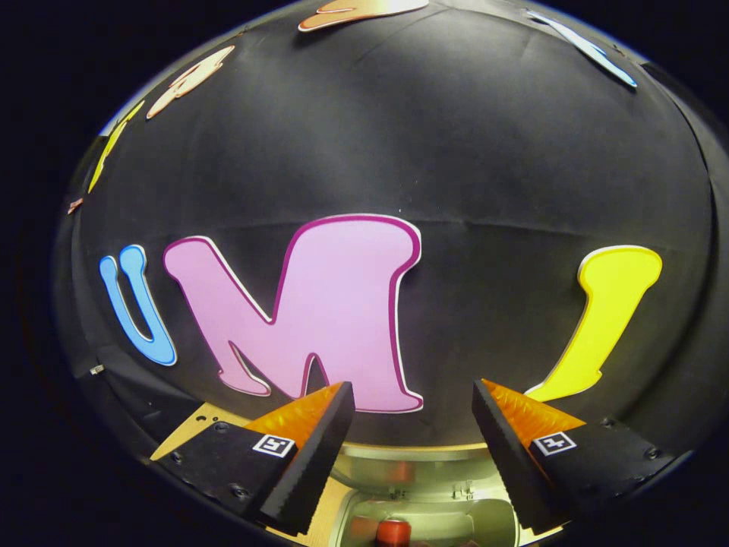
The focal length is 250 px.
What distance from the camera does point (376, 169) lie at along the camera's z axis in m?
0.18

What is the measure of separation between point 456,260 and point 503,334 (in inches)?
4.18

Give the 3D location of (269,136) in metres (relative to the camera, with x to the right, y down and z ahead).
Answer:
(-0.100, -0.149, 0.189)

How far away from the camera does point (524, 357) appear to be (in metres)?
0.22

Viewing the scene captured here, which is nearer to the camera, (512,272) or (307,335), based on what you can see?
(512,272)

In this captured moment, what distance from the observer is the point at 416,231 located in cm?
19.2

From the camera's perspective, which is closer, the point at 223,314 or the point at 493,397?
the point at 493,397

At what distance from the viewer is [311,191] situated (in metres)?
0.20

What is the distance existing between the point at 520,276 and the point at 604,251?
10.3 cm

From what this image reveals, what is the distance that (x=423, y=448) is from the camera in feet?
1.14

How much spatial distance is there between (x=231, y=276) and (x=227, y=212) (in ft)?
0.26

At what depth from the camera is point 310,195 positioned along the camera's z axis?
20.2 cm

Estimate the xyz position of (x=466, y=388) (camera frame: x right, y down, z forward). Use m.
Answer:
(0.120, 0.163, 0.251)

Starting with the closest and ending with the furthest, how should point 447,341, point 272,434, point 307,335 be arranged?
point 272,434, point 447,341, point 307,335

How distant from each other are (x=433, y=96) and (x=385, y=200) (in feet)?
0.39

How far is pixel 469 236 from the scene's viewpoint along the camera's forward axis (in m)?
0.19

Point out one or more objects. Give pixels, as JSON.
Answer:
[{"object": "raised lid", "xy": [411, 467]}, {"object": "red pop can", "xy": [394, 532]}, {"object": "open bin", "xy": [491, 524]}]

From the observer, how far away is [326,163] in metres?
0.19
